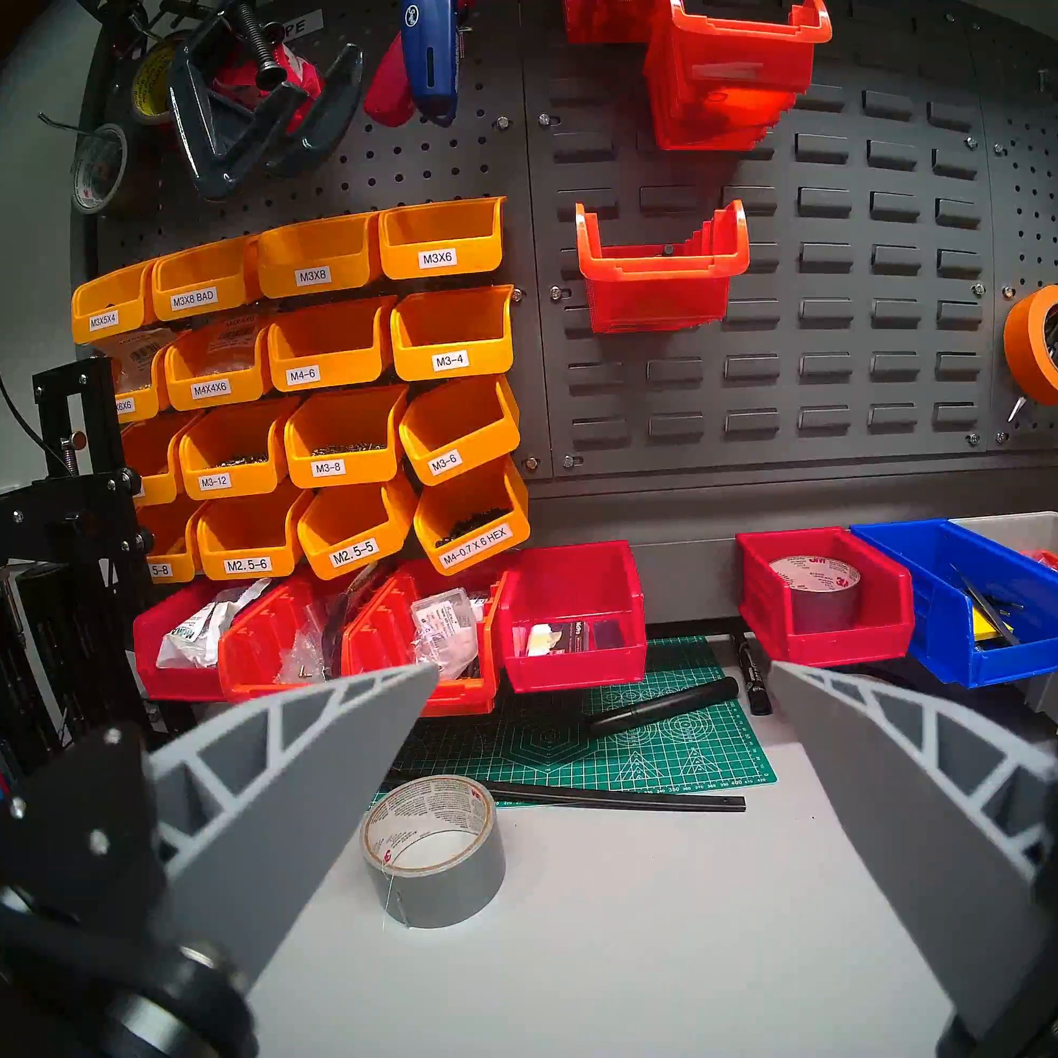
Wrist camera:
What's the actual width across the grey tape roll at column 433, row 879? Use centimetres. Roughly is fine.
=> about 8 cm
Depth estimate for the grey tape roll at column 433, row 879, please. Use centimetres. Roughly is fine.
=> about 28 cm
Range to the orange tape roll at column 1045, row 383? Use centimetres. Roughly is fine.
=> about 43 cm
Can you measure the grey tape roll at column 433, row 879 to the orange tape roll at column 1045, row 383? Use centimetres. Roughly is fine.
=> about 64 cm
